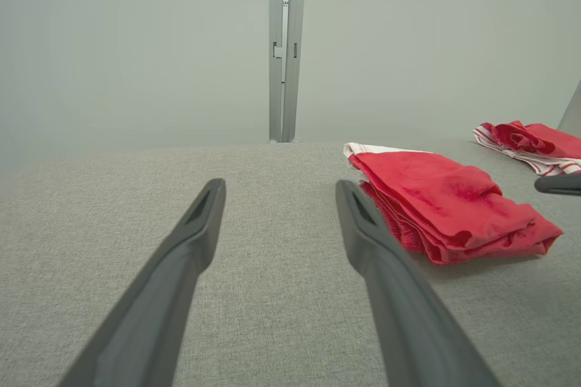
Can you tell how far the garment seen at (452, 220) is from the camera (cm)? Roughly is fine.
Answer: About 23 cm from the camera.
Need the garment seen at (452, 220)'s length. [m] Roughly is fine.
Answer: Roughly 0.19 m at its longest.
